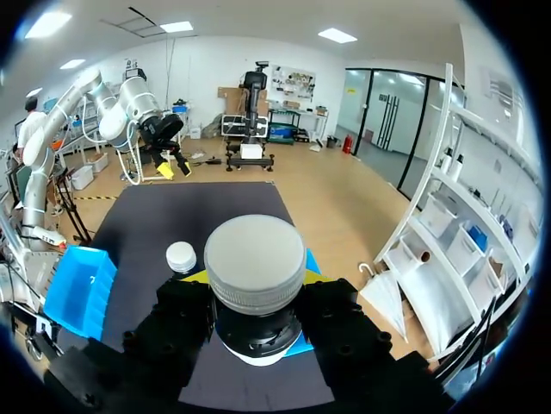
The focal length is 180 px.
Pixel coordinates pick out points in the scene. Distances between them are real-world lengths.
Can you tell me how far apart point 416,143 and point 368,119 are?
1419 mm

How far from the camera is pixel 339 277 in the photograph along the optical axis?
1291 millimetres

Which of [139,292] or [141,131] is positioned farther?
[141,131]

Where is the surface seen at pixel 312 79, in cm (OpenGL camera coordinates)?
(114.4, 296.9, -361.1)

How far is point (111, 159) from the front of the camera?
97.60 inches

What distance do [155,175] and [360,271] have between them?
2694mm

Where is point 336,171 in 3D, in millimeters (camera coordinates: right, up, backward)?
(1227, 527, -2954)

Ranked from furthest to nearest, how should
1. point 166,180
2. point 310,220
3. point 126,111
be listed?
1. point 166,180
2. point 310,220
3. point 126,111

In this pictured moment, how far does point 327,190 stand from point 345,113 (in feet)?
9.58

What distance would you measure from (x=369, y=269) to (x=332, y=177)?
1.73 m

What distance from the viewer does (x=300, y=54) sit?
3186 millimetres

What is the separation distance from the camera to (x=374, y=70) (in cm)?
268.0

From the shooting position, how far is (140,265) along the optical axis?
0.37m

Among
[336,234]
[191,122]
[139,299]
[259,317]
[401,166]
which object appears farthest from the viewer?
[191,122]

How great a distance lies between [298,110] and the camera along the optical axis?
3884mm

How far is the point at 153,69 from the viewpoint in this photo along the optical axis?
2.73m

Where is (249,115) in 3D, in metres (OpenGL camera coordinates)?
(-0.218, 1.191, -2.306)

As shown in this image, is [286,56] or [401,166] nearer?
[401,166]

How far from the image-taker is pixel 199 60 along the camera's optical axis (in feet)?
9.57

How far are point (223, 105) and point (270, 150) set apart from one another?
163.5 centimetres

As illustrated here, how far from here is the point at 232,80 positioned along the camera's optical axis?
3.36m

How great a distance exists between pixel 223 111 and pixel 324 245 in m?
3.61
